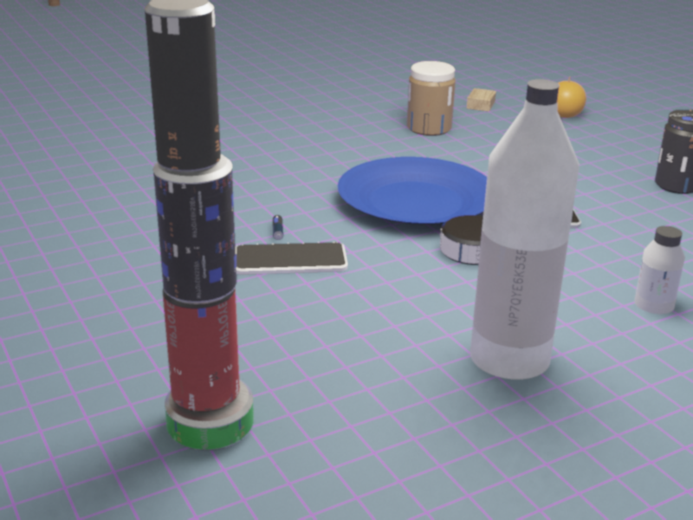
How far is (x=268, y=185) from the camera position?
143.5 cm

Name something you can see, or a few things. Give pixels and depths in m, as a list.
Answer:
- can [184,84]: 0.737 m
- battery [277,227]: 1.282 m
- jar [430,98]: 1.591 m
- bottle [661,271]: 1.106 m

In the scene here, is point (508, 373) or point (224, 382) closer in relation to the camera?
point (224, 382)

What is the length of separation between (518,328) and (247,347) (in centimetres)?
29.9

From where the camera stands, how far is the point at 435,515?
831mm

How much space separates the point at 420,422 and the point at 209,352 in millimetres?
229

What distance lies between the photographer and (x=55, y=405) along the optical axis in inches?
37.65

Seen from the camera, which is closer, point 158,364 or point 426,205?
point 158,364

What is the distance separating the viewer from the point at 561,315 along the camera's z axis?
44.35 inches

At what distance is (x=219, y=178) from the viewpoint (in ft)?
2.569

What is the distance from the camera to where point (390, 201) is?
138.6cm

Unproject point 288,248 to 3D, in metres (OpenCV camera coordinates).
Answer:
(-0.077, -0.015, 1.243)

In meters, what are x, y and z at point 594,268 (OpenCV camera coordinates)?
(0.322, 0.011, 1.229)

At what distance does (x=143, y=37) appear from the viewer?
2.127m

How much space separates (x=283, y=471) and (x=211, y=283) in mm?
192

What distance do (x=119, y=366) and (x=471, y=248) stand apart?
46.8cm

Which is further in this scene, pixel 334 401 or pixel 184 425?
pixel 334 401

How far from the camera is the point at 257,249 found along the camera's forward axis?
4.066ft
